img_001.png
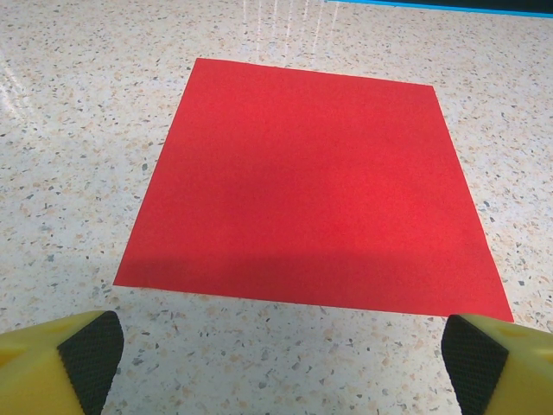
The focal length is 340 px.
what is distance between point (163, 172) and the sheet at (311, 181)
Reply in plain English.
Around 3.5 inches, point to point.
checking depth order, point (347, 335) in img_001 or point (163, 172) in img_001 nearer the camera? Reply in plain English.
That's point (347, 335) in img_001.
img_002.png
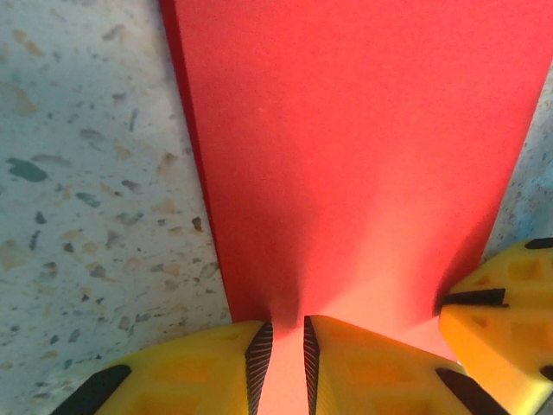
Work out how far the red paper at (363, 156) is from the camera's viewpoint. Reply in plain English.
Somewhere near 3.3 inches.
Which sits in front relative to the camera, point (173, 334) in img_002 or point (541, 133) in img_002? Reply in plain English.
point (173, 334) in img_002
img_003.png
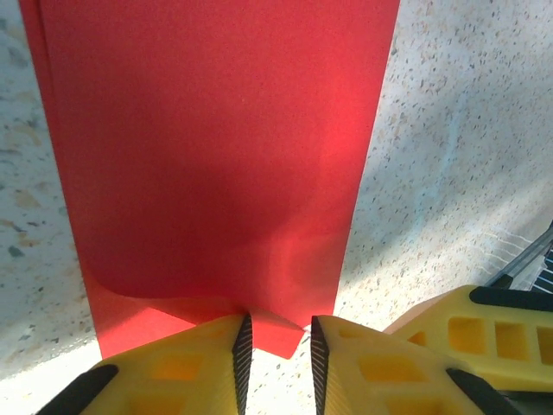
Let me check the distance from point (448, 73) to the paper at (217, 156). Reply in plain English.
Around 4.7 inches, point to point.
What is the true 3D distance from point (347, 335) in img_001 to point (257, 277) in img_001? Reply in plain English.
Best guess: 2.0 inches.
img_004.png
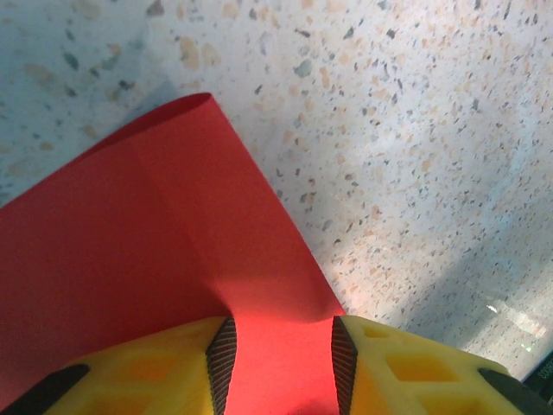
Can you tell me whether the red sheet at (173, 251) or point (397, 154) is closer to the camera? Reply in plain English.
It looks like the red sheet at (173, 251) is nearer.
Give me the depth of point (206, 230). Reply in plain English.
Estimated at 2.9 inches.
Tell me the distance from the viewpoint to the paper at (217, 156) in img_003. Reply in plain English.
Roughly 3.6 inches.
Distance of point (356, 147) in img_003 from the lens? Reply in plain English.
Depth: 5.1 inches.
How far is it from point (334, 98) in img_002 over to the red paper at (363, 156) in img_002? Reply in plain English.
The distance is about 0.7 inches.
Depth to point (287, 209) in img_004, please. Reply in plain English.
It's 3.5 inches away.
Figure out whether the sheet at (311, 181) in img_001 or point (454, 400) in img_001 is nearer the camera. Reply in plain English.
Point (454, 400) in img_001, I think.
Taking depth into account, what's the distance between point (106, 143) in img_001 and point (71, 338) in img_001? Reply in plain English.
~6.6 inches
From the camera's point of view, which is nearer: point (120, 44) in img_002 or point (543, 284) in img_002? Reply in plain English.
I'd say point (120, 44) in img_002.
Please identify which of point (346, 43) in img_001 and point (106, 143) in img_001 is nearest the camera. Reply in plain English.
It's point (106, 143) in img_001.
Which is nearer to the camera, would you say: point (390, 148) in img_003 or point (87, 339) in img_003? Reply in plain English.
Point (87, 339) in img_003 is closest.
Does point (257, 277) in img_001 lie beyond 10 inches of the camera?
Nope
